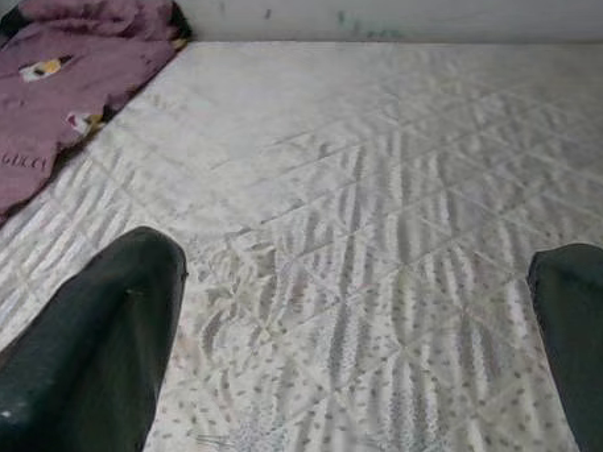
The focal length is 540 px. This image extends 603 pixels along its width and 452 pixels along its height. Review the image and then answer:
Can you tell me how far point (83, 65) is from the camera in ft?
4.092

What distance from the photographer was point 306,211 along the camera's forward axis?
0.799 metres

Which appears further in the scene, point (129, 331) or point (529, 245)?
point (529, 245)

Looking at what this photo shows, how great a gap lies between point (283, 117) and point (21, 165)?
1.548 feet

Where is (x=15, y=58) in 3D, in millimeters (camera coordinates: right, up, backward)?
(-692, 405, -1318)

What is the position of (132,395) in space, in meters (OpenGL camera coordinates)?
(-0.024, -0.024, -0.077)

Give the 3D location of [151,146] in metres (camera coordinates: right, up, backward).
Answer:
(-0.274, 0.144, -0.990)

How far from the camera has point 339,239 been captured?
0.743 meters

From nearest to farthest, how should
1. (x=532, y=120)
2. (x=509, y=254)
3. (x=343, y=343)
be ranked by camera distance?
(x=343, y=343)
(x=509, y=254)
(x=532, y=120)

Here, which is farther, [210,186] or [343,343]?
[210,186]

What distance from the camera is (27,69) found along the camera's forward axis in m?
1.257

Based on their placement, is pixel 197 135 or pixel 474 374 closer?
pixel 474 374

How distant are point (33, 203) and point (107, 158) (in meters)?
0.153

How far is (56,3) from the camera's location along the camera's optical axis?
4.545ft

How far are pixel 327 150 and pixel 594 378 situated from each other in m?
0.871

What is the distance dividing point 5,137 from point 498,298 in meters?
0.894

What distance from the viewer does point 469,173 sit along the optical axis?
0.859m

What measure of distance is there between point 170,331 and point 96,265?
20mm

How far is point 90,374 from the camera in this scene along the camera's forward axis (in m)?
0.064

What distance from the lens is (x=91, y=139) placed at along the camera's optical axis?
1.027 m

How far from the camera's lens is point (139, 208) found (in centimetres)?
83.4

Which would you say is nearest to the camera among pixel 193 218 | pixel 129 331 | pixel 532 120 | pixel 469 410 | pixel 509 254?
pixel 129 331

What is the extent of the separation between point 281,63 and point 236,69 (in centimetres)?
10.7
